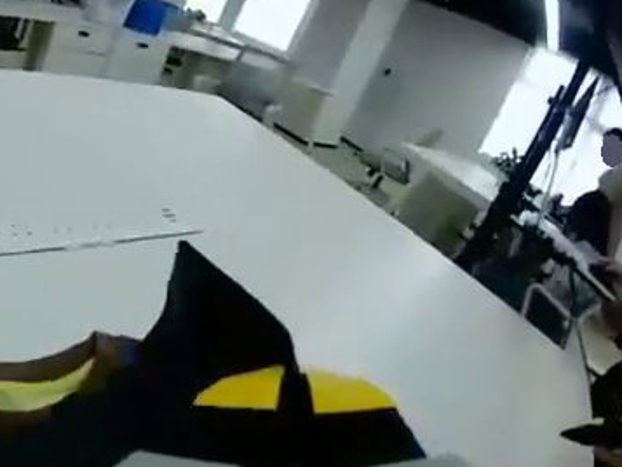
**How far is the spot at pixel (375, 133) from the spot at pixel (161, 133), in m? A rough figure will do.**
4.68m

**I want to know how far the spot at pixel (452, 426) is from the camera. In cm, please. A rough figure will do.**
30cm

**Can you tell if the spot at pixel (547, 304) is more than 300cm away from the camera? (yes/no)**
No

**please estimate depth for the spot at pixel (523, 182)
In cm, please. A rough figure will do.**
77cm

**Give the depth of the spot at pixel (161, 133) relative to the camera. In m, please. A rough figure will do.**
0.59m

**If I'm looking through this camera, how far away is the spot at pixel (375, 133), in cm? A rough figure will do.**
496cm

